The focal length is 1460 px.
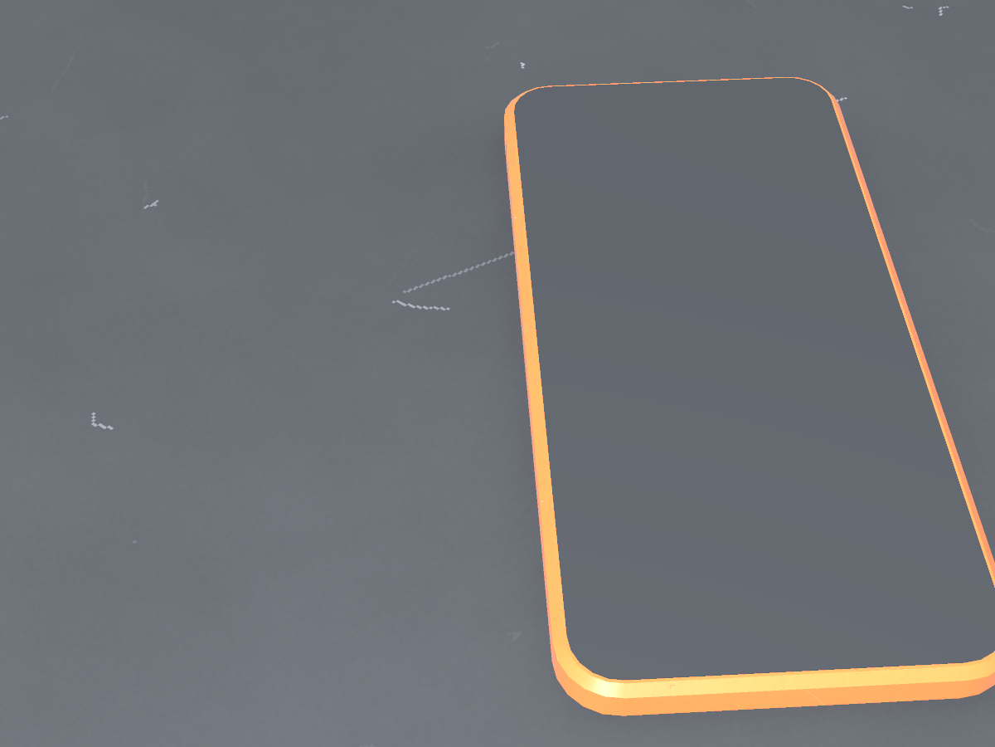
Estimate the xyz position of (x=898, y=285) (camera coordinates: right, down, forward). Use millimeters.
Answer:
(71, -16, 261)

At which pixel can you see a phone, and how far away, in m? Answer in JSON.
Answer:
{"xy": [732, 410], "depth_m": 0.240}

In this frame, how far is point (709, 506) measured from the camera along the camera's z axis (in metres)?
0.227

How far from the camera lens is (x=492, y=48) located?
0.321 m

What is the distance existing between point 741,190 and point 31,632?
149mm

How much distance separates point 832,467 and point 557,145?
9.0cm

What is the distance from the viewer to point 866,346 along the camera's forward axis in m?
0.250

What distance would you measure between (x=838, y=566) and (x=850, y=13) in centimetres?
15.8

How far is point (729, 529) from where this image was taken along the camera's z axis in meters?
0.224

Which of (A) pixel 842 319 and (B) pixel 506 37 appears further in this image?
(B) pixel 506 37

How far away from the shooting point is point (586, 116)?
292 millimetres

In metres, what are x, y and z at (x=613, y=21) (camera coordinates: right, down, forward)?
(0.026, -0.079, 0.328)

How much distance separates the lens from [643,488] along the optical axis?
0.753 feet

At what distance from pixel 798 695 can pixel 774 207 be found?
101 millimetres

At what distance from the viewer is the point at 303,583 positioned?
22.8 centimetres

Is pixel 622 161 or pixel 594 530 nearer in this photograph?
pixel 594 530

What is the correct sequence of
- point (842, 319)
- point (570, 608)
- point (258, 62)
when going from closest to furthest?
point (570, 608)
point (842, 319)
point (258, 62)

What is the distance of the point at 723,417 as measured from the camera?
0.239 m
